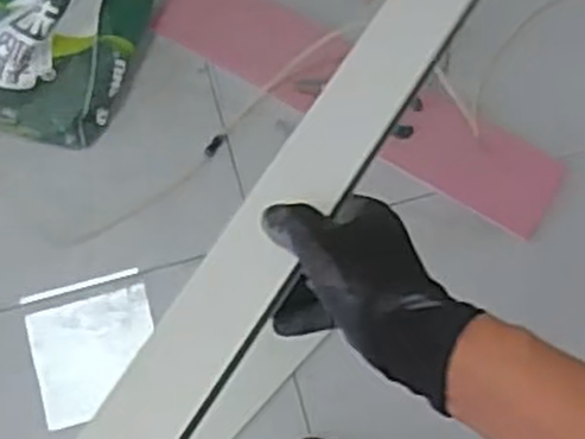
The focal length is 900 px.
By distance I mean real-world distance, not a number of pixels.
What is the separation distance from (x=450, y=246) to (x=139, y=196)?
481 millimetres

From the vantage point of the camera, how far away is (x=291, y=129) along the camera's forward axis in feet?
4.562

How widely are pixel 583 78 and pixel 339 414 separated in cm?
63.6

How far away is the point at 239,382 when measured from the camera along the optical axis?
51.21 inches

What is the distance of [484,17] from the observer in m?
1.382

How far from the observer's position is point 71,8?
126.2 cm

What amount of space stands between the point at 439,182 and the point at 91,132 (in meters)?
0.530

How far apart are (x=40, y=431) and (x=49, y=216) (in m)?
0.312

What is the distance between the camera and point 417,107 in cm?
139.3

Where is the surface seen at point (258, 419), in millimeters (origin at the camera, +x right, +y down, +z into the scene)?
(-49, 286, 1300)

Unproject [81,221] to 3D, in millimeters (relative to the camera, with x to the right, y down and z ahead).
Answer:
(-311, 2, 1345)

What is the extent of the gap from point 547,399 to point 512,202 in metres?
1.013

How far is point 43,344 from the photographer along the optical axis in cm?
133.6

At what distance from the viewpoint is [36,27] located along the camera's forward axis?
125.9 centimetres

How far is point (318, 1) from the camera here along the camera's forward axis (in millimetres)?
1563

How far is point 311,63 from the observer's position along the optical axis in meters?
1.418

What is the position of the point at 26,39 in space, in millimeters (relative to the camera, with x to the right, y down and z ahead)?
(-370, -251, 1266)

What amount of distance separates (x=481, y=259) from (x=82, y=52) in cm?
66.9
